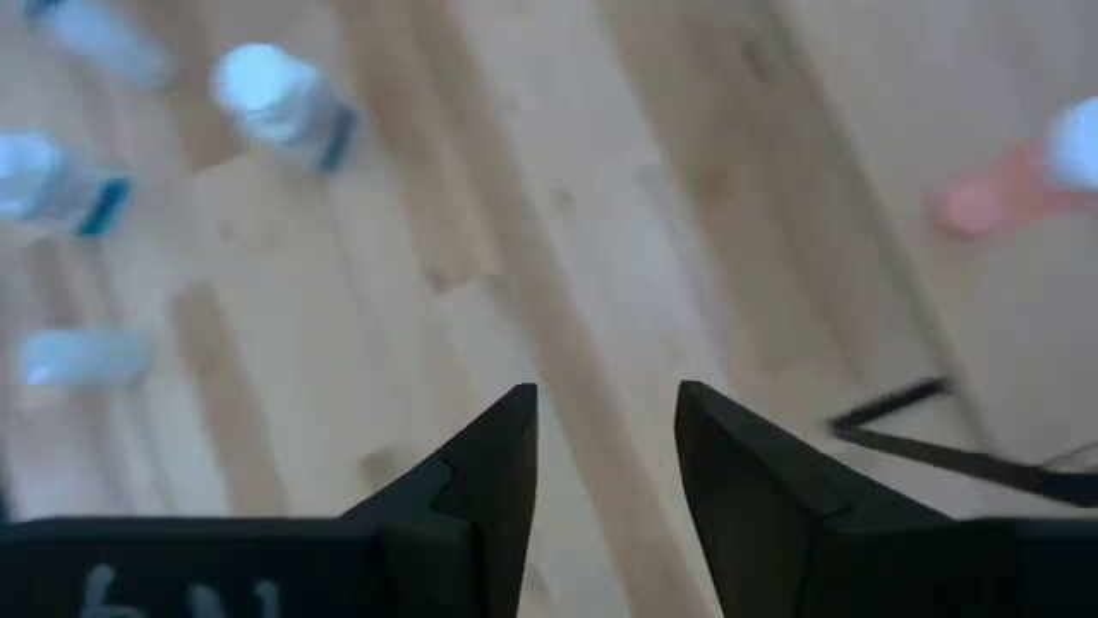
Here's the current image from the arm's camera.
| true width of the white bottle at (283, 105) (cm) | 5.1 |
| the white bottle at (283, 105) observed depth (cm) | 30.3 |
